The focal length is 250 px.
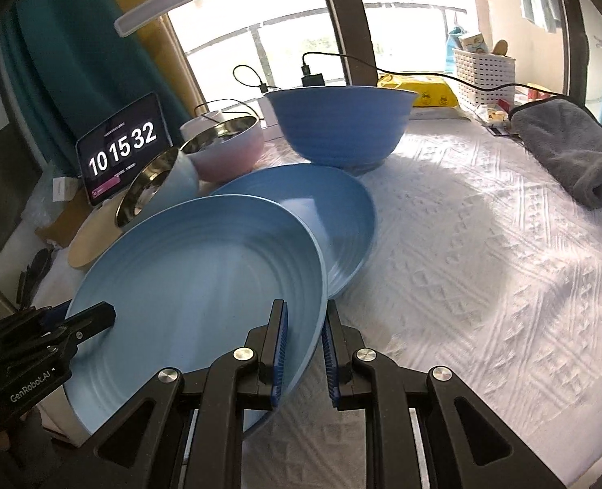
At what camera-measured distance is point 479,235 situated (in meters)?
0.16

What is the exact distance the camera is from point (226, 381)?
0.07 metres

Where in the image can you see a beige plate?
[93, 240]

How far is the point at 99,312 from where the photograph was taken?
0.13 m

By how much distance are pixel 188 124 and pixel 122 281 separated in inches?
14.33

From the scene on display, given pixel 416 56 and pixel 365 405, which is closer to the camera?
pixel 365 405

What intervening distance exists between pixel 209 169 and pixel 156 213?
9.3cm

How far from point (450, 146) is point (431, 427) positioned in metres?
0.30

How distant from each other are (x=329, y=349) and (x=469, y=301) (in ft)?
0.36

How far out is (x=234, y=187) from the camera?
0.27 meters

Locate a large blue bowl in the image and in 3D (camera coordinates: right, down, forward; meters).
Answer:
(341, 126), at (0.034, -0.100, 0.193)

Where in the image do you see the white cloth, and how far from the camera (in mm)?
(489,280), 136 mm

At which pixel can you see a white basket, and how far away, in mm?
[482,73], 242 mm

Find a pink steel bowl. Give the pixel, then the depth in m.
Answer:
(229,143), 0.262 m

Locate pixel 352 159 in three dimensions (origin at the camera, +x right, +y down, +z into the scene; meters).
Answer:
(0.049, -0.080, 0.221)

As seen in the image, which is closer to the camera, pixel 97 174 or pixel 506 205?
pixel 506 205

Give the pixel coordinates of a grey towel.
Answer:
(565,146)

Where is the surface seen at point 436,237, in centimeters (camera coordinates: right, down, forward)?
(10.7, -0.6, 17.6)

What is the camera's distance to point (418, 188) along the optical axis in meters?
0.22

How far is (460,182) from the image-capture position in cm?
20.8

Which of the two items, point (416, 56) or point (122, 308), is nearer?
point (122, 308)

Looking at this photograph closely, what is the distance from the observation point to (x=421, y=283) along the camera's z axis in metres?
0.15

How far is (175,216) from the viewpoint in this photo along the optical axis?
195mm
